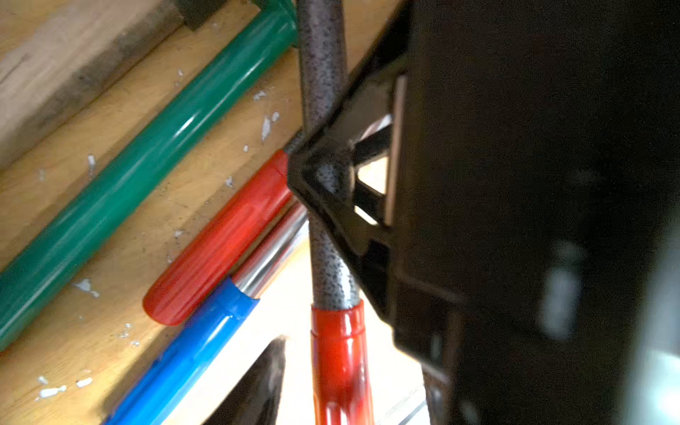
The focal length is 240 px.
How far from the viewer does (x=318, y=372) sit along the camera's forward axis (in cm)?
9.5

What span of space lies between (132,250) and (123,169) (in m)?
0.047

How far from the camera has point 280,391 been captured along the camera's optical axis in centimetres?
9.0

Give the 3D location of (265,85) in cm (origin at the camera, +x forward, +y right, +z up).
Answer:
(15.9, -5.3, 8.0)

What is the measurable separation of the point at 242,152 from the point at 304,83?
77mm

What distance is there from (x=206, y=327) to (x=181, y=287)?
0.085ft

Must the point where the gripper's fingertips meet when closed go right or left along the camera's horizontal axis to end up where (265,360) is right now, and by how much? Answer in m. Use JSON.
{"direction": "left", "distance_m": 0.026}

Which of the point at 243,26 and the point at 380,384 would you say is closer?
the point at 243,26

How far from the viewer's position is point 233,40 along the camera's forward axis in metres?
0.140

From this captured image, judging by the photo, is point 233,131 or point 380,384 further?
point 380,384

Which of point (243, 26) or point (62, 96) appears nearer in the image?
point (62, 96)

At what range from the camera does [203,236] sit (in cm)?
13.7

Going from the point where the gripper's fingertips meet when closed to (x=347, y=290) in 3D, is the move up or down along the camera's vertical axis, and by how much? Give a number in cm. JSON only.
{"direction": "up", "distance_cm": 2.1}

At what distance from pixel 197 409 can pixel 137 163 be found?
153 mm

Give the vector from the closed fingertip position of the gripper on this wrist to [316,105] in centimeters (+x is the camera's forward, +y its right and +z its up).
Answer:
(0.3, -1.2, 9.2)

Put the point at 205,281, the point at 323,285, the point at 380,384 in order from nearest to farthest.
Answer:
1. the point at 323,285
2. the point at 205,281
3. the point at 380,384

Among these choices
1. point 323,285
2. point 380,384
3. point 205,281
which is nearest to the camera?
point 323,285

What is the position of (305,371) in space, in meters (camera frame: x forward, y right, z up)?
(0.180, -0.030, -0.112)

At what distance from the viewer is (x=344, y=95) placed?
0.069m

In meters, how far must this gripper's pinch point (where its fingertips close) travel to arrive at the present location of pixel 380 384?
0.137

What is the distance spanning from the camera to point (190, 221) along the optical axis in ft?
0.496

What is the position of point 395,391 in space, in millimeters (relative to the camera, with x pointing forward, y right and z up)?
(204, 43, -143)

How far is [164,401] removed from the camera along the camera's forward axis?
13.4 cm

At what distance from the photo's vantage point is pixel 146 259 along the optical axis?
0.146 m

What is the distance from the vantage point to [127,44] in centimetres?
11.8

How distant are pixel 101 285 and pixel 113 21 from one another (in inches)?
5.23

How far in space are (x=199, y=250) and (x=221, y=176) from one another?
0.047 meters
